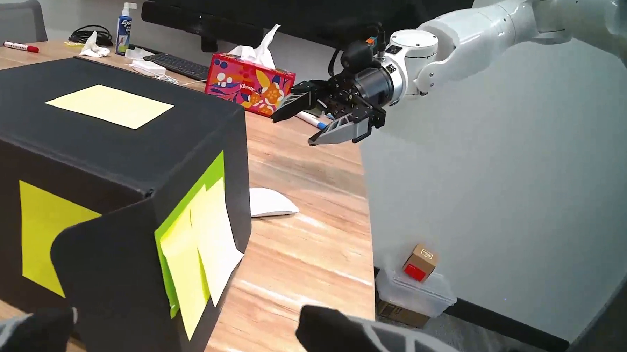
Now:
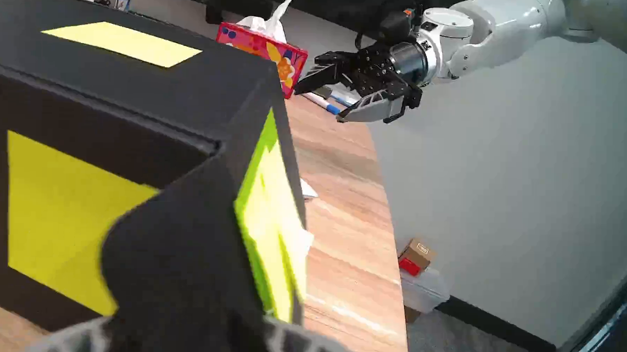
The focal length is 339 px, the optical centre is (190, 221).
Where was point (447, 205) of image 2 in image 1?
[447, 210]
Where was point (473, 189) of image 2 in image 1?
[472, 192]
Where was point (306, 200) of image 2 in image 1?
[283, 216]
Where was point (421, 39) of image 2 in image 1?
[386, 63]
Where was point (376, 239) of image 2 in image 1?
[351, 246]
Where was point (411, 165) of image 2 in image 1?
[409, 173]
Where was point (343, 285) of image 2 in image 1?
[315, 287]
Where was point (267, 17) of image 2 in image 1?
[256, 45]
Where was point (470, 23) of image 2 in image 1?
[435, 41]
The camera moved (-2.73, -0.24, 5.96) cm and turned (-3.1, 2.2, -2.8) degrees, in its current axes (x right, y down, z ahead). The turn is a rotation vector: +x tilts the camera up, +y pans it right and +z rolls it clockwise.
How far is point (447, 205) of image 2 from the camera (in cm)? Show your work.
Same point in image 1: (447, 210)
Lens distortion: too large to triangulate
Depth by eye ≈ 130.6 cm
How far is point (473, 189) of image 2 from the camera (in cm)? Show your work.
Same point in image 1: (472, 192)
Lens distortion: too large to triangulate
Depth by eye ≈ 123.6 cm
